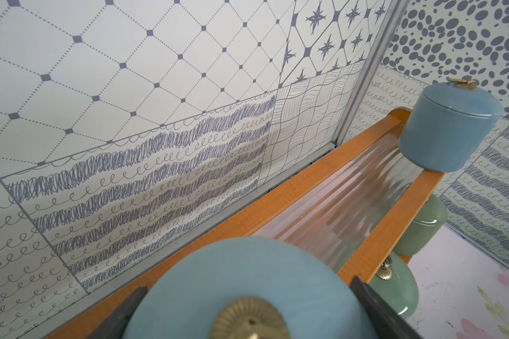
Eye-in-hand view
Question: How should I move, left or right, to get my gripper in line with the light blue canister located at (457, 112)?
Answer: Right.

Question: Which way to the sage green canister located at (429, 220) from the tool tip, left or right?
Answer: Right.

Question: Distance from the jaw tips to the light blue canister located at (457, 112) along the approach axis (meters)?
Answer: About 0.18 meters.

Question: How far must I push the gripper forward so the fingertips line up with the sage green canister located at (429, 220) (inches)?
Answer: About 7 inches.

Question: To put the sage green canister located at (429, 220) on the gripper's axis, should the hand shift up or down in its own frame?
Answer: Down.

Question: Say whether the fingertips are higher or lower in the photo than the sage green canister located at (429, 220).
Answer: Lower.

